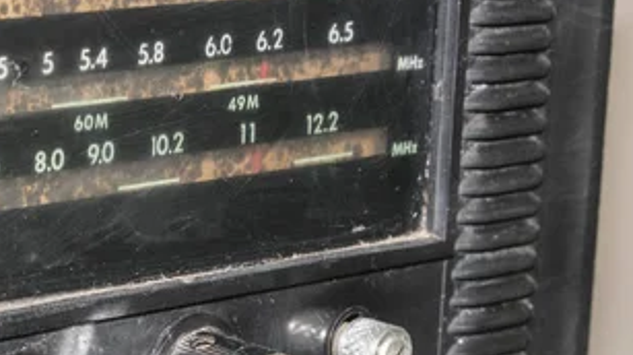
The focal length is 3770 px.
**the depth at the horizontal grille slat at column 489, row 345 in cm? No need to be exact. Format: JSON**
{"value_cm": 80}

